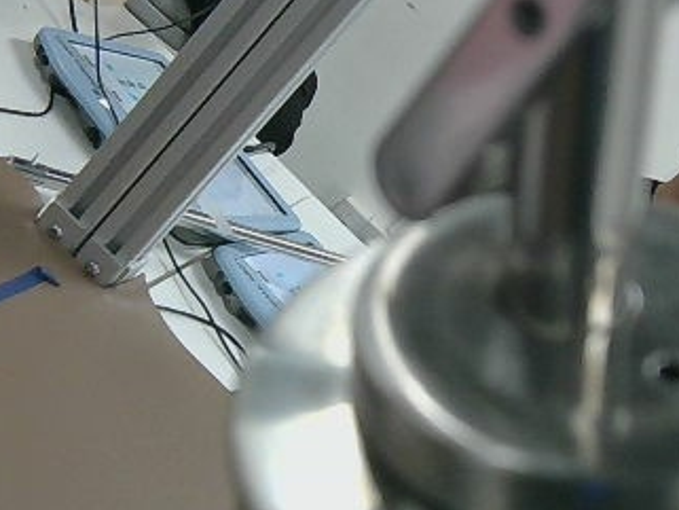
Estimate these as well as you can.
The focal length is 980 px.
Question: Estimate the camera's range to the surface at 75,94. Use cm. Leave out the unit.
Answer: 101

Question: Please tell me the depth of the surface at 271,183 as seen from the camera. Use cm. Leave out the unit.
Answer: 127

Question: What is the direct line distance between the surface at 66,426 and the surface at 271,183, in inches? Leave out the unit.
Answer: 30

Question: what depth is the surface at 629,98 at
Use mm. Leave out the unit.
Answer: 118

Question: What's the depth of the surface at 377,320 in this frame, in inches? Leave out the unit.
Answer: 5

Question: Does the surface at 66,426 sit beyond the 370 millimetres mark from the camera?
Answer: Yes.

